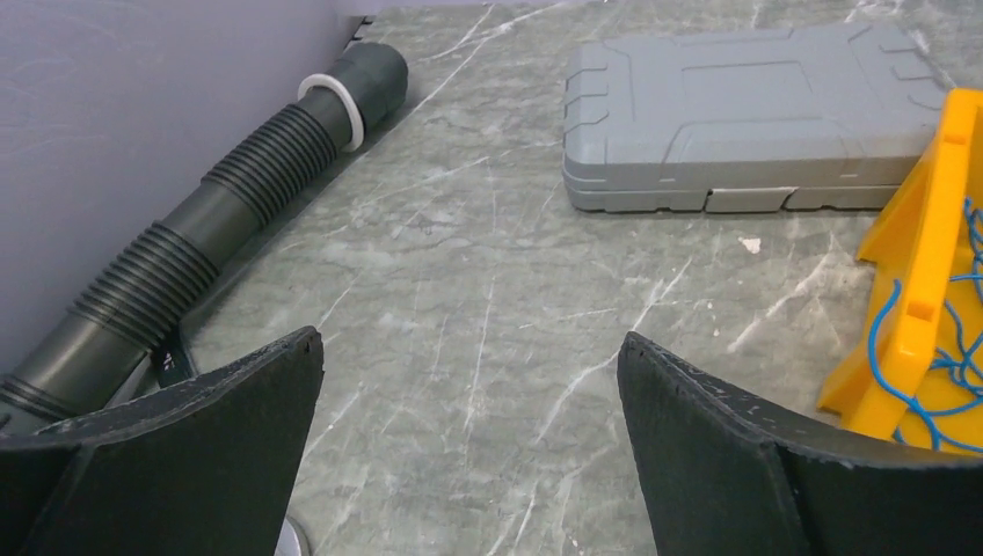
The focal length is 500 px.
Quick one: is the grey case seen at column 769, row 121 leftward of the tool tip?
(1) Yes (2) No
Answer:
(2) No
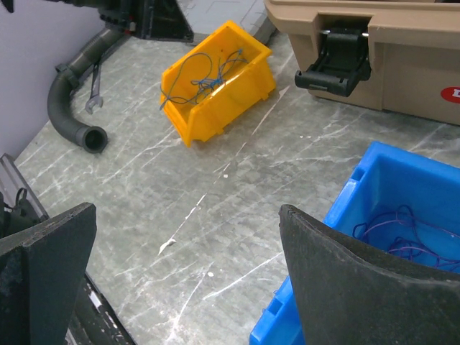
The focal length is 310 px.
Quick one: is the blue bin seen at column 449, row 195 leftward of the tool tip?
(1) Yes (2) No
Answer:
(2) No
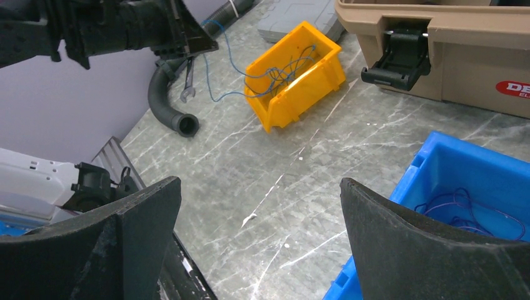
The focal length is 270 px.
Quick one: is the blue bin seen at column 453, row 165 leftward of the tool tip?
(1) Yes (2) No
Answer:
(2) No
